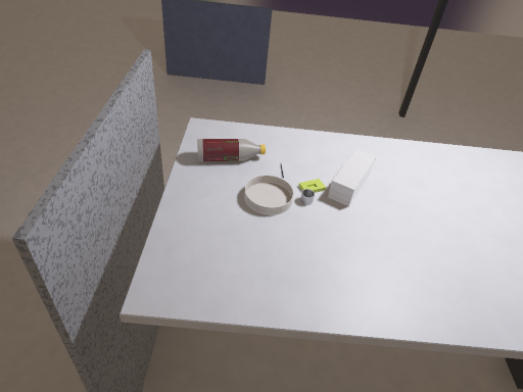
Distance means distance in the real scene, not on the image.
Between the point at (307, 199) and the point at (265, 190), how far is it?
12.2 centimetres
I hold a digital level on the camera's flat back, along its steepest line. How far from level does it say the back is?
48 deg
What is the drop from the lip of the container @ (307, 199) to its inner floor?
2.4 centimetres
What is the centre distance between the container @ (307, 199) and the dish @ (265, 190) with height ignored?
10.3 centimetres
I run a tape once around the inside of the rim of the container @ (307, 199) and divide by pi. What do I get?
3.1 centimetres
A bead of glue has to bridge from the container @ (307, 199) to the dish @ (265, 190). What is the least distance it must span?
2.1 centimetres
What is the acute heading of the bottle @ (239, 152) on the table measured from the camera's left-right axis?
8 deg
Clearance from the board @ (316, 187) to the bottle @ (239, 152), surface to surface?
14.2 centimetres
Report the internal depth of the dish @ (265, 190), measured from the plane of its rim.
2.5 centimetres
